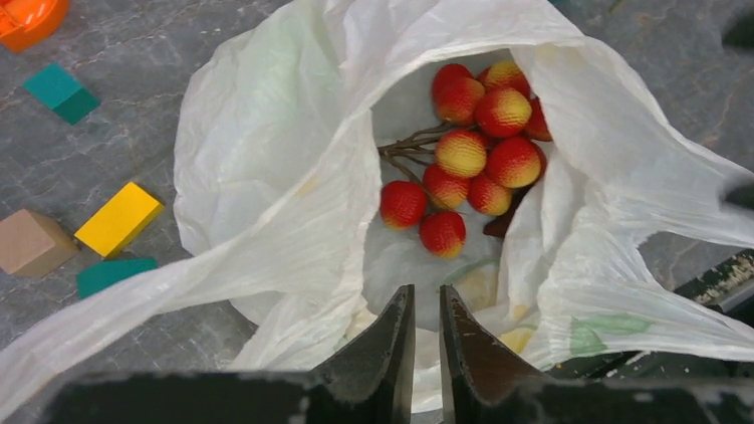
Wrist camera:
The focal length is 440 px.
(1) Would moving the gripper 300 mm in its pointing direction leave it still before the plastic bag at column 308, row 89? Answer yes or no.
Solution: no
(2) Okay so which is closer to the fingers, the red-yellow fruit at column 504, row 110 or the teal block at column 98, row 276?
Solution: the red-yellow fruit
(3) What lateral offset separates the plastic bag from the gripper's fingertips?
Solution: left by 74 mm
